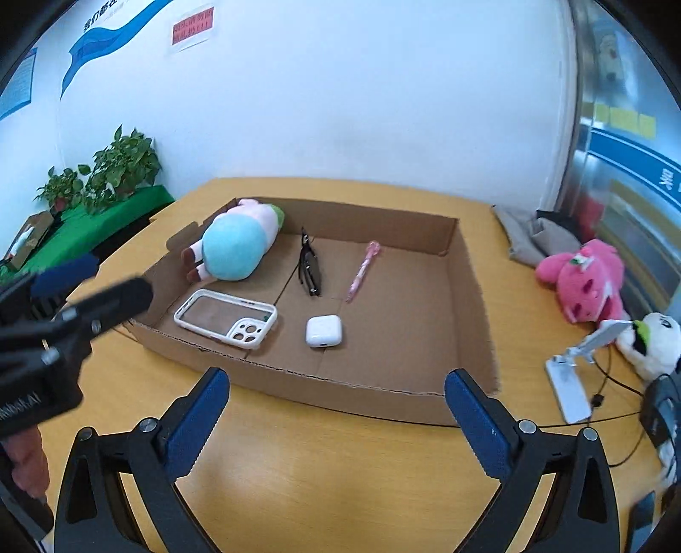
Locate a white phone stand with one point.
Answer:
(572,376)

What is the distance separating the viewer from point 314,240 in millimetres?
507

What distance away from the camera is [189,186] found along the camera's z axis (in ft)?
3.31

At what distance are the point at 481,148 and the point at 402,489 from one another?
3.026ft

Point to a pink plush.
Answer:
(588, 281)

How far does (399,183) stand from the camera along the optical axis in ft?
2.75

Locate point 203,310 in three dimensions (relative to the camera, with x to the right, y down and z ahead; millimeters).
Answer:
(-199, 26, 352)

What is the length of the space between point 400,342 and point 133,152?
128.3 cm

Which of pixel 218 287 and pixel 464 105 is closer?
pixel 218 287

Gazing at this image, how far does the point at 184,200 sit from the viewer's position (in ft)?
2.50

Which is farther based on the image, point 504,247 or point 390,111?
point 390,111

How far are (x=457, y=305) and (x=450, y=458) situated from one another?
0.709 feet

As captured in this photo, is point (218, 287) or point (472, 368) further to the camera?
point (218, 287)

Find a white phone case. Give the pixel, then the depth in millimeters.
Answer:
(228, 319), 342 millimeters

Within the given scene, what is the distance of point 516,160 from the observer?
655 mm

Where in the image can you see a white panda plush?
[651, 345]

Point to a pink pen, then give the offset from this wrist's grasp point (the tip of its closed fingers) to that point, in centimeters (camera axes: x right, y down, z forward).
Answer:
[362,270], offset (3.8, -7.2, 28.5)

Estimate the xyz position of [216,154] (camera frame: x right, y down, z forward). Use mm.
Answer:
(-501, -574, 888)

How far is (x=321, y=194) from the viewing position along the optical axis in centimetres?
74.3

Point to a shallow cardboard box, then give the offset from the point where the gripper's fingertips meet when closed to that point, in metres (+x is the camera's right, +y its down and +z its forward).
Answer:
[468,298], offset (0.169, -0.030, 0.180)

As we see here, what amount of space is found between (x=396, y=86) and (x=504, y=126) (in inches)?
14.83

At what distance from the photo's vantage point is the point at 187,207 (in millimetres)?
707

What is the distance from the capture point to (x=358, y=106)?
0.69 metres
